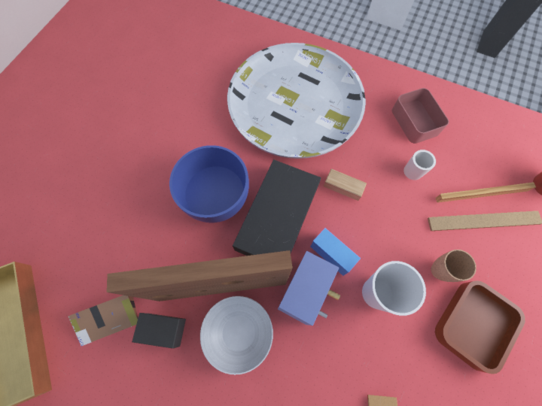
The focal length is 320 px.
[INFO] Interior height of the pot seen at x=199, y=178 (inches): 2.2
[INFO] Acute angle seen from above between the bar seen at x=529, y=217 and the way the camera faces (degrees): 87
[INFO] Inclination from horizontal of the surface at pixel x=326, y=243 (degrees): 0
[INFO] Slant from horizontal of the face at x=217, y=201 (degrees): 0
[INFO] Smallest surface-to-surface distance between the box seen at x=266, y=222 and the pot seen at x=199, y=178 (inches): 0.5
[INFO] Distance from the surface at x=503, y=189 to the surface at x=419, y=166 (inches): 6.4
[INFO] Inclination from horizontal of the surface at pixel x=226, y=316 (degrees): 32
